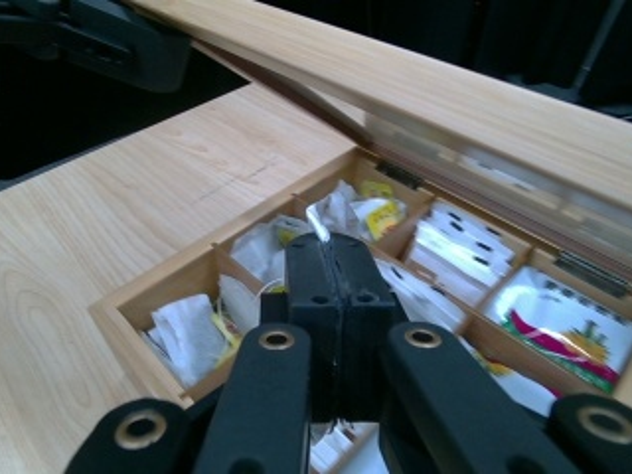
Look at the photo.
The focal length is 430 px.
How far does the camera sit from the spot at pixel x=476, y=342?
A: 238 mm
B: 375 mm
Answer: A: 238 mm
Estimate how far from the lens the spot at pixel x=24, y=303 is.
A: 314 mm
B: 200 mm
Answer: A: 314 mm
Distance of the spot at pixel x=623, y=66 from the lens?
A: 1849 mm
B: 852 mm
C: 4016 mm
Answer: A: 1849 mm
